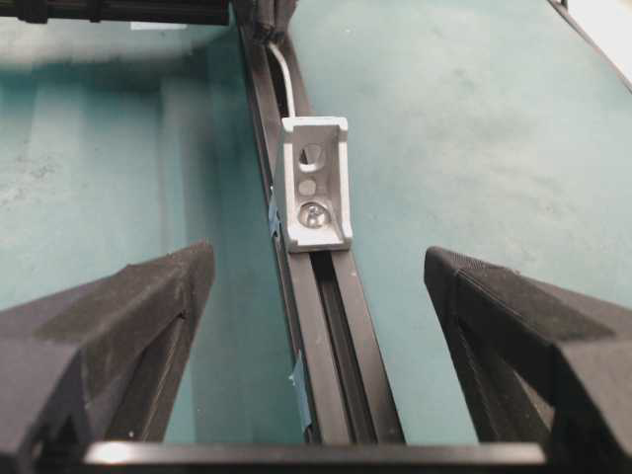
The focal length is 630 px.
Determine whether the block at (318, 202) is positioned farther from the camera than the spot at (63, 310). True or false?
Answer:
True.
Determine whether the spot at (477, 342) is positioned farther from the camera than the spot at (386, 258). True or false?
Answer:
False.
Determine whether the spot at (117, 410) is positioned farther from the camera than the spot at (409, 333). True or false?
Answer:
False.
